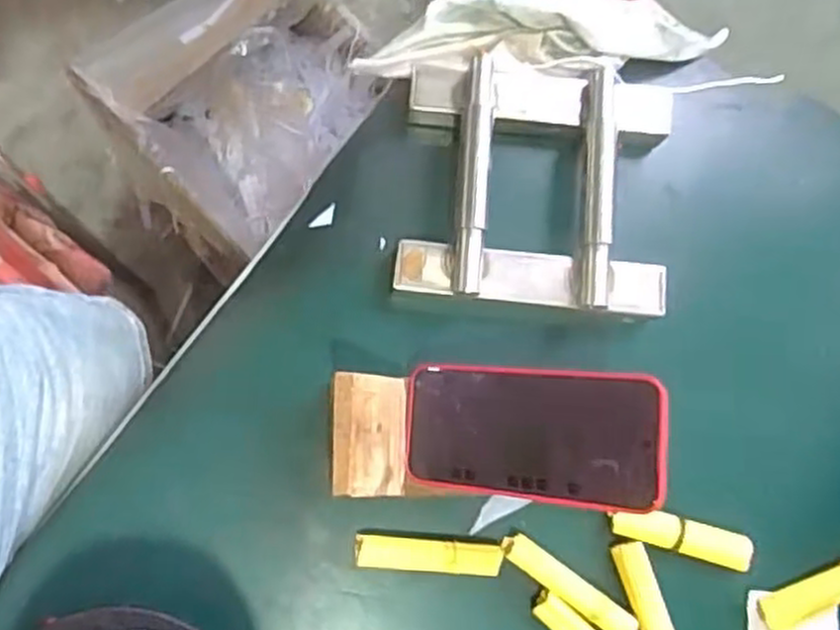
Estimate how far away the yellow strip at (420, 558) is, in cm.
53.4
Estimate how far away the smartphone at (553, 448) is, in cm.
49.2
